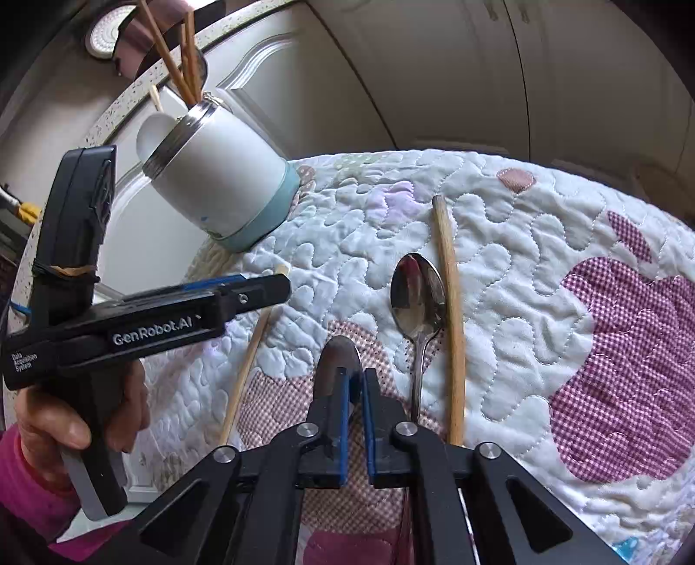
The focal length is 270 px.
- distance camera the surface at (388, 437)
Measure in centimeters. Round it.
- ~8 centimeters.
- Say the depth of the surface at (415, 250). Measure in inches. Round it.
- ~6 inches.
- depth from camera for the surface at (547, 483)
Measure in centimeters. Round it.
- ~7 centimeters.
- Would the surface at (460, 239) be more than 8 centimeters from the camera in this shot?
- Yes.
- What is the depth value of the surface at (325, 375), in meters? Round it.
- ~0.13 meters.
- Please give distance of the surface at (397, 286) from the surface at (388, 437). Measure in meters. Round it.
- ~0.08 meters.
